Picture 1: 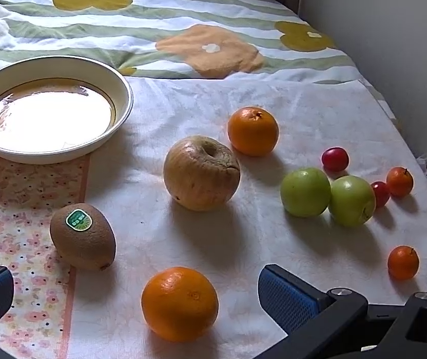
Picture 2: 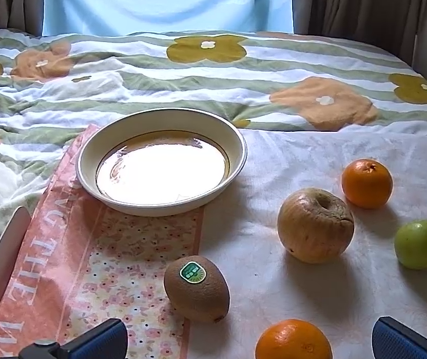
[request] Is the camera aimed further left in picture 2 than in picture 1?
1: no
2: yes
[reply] 2
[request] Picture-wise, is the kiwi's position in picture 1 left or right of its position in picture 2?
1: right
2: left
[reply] 2
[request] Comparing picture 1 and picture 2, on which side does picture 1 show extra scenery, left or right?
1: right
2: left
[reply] 1
